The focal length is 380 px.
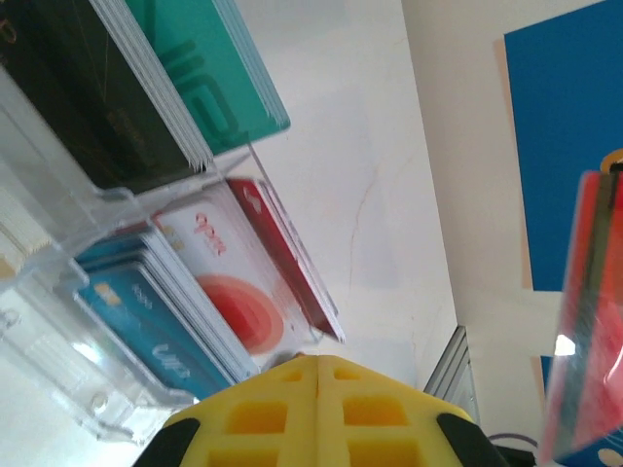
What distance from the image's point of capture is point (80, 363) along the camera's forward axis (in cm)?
19.3

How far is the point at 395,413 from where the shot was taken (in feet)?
0.229

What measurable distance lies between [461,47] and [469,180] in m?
0.213

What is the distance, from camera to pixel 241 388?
0.074 meters

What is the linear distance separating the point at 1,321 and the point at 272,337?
0.121 meters

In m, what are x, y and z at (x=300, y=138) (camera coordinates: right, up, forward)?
(-0.011, 0.087, 0.353)

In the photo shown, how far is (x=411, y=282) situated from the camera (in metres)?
0.539

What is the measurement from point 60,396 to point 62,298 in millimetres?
56

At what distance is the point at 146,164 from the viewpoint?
0.479 feet

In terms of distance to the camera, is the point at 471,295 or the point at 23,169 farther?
the point at 471,295

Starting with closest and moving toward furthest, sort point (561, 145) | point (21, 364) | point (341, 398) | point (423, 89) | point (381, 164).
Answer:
point (341, 398), point (21, 364), point (381, 164), point (561, 145), point (423, 89)

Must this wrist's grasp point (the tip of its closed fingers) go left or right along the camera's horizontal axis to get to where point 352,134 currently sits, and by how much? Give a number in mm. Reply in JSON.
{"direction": "right", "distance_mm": 45}

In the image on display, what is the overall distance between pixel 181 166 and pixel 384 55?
1.477ft

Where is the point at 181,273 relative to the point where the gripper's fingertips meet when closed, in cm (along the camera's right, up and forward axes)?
(-5.5, 1.8, 6.3)

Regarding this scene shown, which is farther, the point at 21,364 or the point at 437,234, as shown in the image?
the point at 437,234

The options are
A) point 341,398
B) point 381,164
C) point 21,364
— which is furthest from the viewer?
point 381,164

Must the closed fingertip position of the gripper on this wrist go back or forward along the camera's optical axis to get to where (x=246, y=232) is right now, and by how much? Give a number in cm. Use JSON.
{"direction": "forward", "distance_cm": 6.6}

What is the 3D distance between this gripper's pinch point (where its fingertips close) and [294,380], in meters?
0.016

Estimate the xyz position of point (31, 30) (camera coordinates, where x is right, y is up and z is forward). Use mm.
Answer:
(-93, 67, 126)

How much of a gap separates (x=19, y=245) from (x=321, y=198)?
269 mm

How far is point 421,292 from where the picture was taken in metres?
0.568

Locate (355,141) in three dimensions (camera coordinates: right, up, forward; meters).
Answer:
(0.050, 0.104, 0.435)

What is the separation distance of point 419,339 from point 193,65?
50.4 cm

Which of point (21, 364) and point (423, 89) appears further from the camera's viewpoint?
point (423, 89)

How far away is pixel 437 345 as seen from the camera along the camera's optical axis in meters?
0.610

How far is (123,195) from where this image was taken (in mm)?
154

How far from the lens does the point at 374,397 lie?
0.071 m
